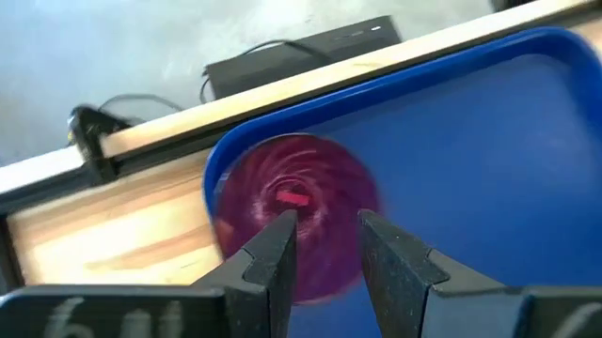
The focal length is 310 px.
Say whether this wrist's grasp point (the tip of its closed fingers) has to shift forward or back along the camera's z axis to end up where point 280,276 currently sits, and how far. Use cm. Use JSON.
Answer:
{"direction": "back", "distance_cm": 3.9}

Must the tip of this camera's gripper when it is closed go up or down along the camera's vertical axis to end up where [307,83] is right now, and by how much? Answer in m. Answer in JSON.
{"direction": "up", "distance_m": 0.109}

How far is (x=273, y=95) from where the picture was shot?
30.6cm

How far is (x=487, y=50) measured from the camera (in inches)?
12.56

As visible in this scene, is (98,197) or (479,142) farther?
(479,142)

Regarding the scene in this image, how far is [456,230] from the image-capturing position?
32.7 centimetres

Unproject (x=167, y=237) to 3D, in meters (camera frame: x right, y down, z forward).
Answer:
(-0.135, 0.066, 0.303)

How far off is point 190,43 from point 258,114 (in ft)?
3.114

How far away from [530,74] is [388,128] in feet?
0.601

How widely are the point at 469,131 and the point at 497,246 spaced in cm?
12.9

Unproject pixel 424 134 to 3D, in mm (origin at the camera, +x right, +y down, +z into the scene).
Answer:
(132, -40, 331)

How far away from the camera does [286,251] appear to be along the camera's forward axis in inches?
2.97

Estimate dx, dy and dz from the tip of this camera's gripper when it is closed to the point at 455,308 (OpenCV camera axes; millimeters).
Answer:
(15, 4, -59)

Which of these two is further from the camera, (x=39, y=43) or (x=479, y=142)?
(x=39, y=43)

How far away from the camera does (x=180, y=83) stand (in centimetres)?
107.0

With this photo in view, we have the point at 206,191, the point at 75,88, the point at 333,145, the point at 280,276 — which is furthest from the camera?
the point at 75,88

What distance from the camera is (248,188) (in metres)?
0.301

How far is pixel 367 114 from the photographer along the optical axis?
0.327 metres

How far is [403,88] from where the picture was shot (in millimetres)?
321

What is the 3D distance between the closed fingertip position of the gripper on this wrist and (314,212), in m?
0.196

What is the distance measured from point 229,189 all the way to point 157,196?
0.076 meters

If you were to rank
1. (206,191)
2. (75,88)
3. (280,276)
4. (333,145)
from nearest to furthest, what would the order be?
1. (280,276)
2. (206,191)
3. (333,145)
4. (75,88)

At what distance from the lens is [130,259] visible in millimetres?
298

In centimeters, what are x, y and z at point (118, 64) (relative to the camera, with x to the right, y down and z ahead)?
(-65.4, -37.9, 106.4)

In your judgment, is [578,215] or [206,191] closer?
[206,191]

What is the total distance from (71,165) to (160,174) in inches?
3.21

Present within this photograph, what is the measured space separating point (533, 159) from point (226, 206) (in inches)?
13.39
